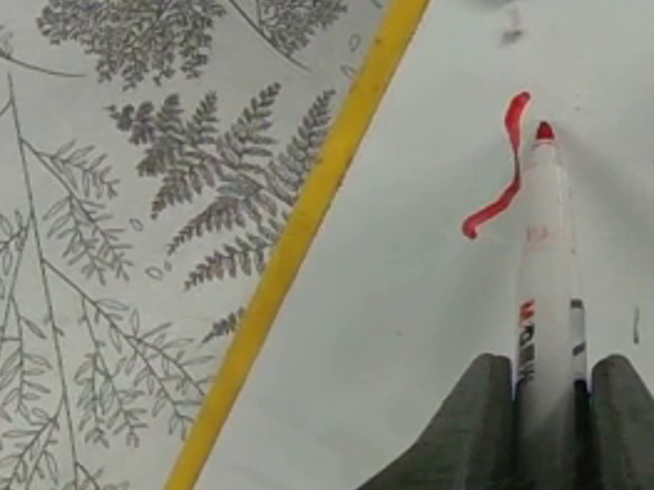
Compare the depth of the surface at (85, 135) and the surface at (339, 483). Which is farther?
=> surface at (85, 135)
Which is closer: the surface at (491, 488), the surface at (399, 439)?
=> surface at (491, 488)
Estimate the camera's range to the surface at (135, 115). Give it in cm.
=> 36.3
